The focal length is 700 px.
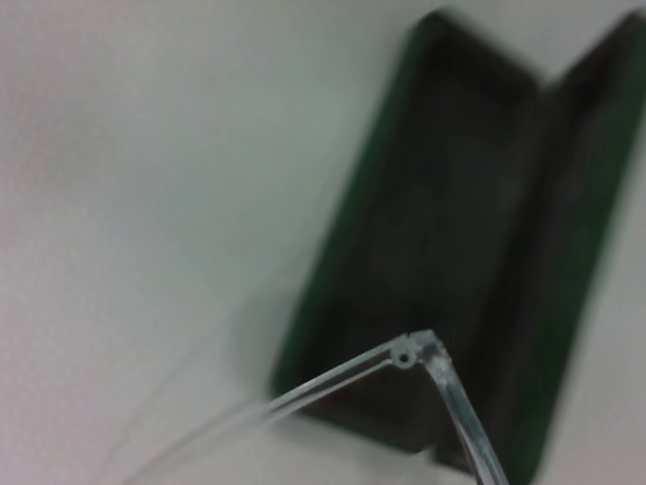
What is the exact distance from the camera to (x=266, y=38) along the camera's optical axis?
26.4 centimetres

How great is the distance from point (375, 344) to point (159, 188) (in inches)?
3.81

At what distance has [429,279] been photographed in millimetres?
277

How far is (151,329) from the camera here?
0.778 feet

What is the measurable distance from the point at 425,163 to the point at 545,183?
5.3 cm

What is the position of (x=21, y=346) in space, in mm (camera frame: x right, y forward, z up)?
(-92, 220, -31)

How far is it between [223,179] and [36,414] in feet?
0.317

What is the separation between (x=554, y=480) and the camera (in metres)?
0.296

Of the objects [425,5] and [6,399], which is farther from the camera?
[425,5]

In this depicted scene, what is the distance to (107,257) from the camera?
0.233 meters

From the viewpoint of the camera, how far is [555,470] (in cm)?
29.7

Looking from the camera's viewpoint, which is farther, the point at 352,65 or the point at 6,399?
the point at 352,65

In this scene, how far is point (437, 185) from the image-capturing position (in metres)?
0.283

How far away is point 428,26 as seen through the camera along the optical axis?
0.278m

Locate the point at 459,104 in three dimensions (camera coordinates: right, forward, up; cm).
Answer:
(5.6, 28.9, 5.7)

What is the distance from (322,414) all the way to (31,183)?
0.124m

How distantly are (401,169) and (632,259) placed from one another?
12.9 centimetres

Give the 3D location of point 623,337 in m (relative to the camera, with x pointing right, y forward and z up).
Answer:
(0.137, 0.319, -0.044)

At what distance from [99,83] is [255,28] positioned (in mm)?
61

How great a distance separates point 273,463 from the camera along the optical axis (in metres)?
0.250
